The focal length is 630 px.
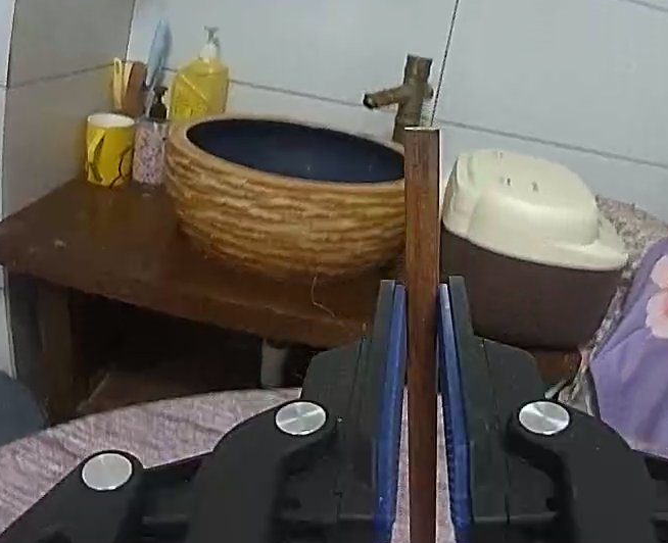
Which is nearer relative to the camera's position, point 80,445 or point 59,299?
point 80,445

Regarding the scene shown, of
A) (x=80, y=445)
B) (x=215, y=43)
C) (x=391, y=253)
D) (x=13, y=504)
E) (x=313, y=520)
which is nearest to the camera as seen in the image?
(x=313, y=520)

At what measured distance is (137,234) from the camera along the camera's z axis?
0.854 meters

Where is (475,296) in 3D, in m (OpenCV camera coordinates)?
(0.162, 0.031, 0.715)

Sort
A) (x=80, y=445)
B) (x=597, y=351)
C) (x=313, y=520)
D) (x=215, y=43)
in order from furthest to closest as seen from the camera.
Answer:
1. (x=215, y=43)
2. (x=597, y=351)
3. (x=80, y=445)
4. (x=313, y=520)

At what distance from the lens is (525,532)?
0.219 ft

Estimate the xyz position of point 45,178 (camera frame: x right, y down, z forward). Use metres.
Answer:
(-0.455, -0.124, 0.904)

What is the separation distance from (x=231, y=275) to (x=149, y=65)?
1.642 feet

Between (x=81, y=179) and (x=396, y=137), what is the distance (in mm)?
547

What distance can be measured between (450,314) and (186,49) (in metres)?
1.099

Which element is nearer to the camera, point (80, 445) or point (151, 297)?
point (80, 445)

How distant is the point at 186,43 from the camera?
108.0cm

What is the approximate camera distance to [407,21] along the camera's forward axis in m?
1.034

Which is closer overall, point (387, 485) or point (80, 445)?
point (387, 485)

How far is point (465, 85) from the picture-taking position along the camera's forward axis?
3.509 feet

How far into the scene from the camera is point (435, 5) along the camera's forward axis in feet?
3.337

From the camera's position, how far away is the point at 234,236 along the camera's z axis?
2.514 ft

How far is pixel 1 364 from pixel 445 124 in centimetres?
88.1

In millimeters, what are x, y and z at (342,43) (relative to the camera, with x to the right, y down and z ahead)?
(11, -401, 1058)

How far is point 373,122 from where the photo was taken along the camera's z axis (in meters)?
1.106

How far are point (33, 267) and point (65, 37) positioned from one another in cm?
36.0

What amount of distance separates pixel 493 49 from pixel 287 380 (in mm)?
673

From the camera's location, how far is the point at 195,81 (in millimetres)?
1030
